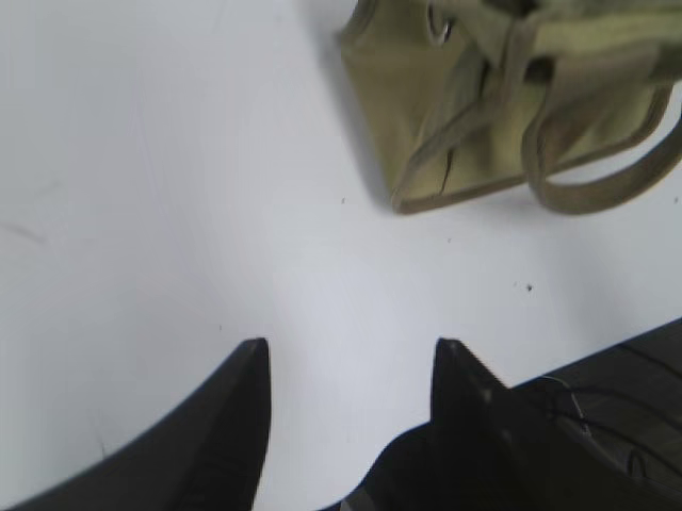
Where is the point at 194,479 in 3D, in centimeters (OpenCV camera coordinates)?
(-1.9, 3.0, 6.6)

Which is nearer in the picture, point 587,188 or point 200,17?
point 587,188

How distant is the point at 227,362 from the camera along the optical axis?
103 millimetres

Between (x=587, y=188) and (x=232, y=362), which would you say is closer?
(x=232, y=362)

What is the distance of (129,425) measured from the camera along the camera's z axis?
316mm

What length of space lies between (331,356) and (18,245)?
209 mm

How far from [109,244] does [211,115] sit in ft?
0.351

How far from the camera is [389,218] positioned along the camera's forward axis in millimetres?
345

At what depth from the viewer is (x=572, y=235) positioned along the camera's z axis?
349mm

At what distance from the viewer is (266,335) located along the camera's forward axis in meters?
0.329

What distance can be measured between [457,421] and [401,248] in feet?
0.806

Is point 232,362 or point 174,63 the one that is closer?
point 232,362

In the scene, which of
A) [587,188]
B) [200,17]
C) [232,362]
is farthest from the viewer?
[200,17]

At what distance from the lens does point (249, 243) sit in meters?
0.339

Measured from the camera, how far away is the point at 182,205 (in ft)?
1.119

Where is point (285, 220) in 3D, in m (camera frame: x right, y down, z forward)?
(-0.038, -0.013, 0.342)

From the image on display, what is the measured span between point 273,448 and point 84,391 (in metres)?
0.119

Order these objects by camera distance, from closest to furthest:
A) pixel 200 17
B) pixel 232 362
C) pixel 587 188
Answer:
pixel 232 362
pixel 587 188
pixel 200 17

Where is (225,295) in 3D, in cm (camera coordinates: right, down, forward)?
(-7.5, 3.5, 33.2)

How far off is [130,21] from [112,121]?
7.3cm

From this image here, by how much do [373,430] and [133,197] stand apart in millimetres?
212

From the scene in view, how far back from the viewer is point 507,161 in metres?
0.274

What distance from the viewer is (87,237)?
335 millimetres
